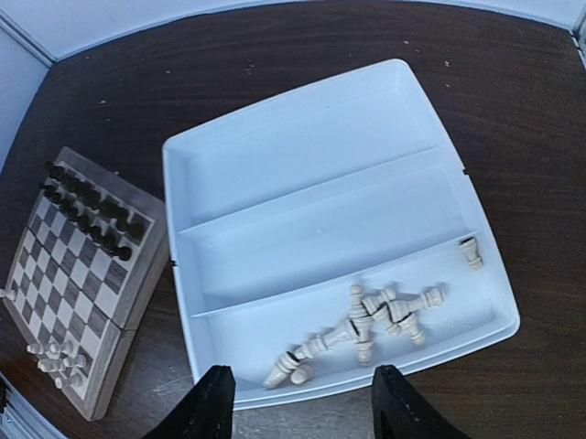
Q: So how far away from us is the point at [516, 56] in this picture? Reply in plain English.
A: Estimated at 29 centimetres.
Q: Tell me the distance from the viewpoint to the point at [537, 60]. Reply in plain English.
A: Close to 28 centimetres.
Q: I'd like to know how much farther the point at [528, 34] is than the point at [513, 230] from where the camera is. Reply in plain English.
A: It's 5 centimetres deeper.
